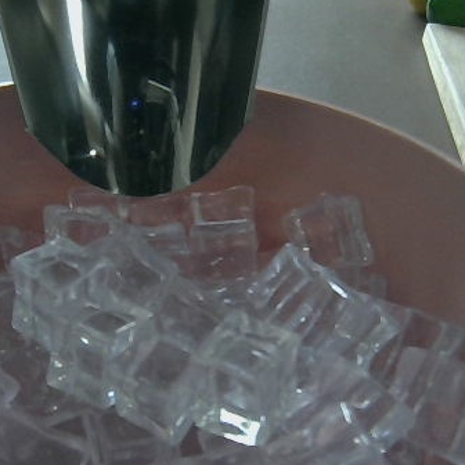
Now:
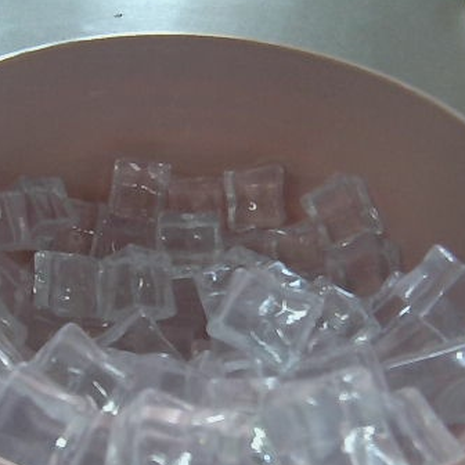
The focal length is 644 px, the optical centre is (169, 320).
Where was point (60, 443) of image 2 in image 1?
moved
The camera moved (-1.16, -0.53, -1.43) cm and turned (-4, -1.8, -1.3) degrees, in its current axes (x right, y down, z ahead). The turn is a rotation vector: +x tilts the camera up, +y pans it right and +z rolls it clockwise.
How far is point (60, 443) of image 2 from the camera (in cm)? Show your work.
In image 1: it moved, so can't triangulate
Estimated depth ≈ 14.7 cm
